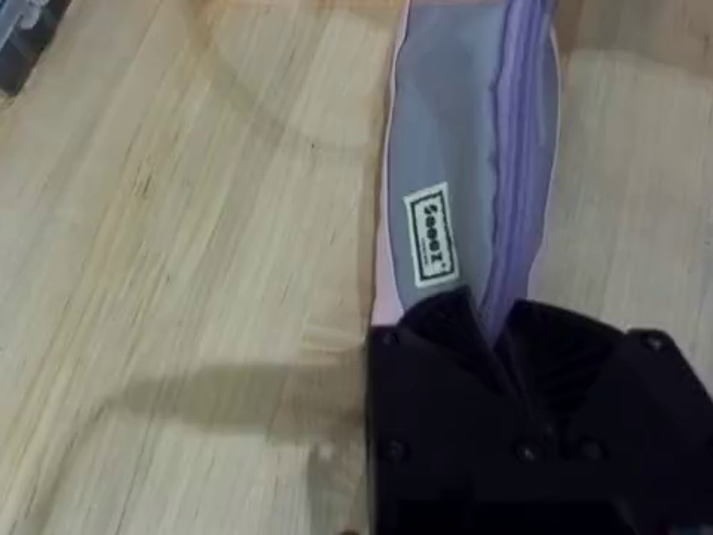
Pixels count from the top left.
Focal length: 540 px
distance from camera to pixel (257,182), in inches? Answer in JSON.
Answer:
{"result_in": 11.1}
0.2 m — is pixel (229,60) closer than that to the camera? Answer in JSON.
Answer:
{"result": false}
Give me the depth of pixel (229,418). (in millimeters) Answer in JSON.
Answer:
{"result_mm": 249}
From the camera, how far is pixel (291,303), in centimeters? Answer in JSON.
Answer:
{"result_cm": 26.4}
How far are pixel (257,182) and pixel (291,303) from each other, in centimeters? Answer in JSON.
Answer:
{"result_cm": 6.7}
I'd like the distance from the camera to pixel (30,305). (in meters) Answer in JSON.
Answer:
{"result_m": 0.258}
